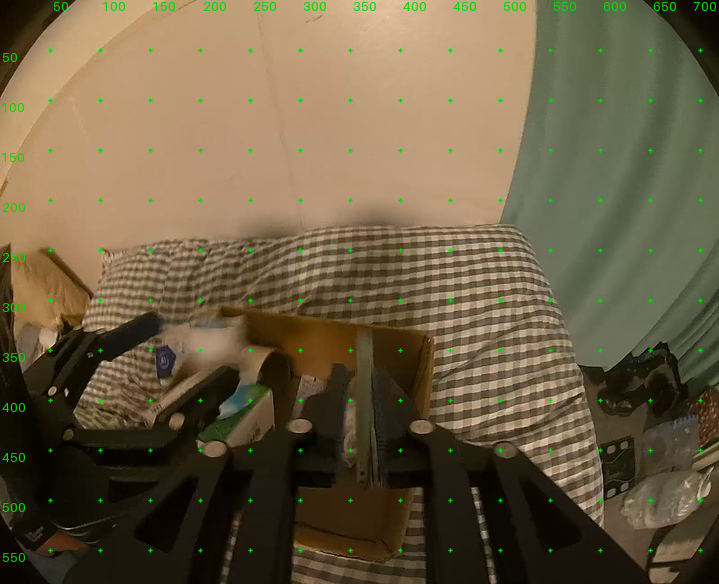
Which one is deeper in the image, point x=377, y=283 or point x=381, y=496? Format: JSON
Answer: {"result": "point x=377, y=283"}
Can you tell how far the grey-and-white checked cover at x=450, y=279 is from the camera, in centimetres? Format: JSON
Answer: {"result_cm": 33.4}
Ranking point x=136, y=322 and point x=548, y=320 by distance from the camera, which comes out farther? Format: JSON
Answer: {"result": "point x=548, y=320"}
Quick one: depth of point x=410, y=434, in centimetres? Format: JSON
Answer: {"result_cm": 7.5}
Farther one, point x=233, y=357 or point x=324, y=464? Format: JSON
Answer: {"result": "point x=233, y=357"}
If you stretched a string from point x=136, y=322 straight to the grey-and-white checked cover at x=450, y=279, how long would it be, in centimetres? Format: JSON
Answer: {"result_cm": 33.0}
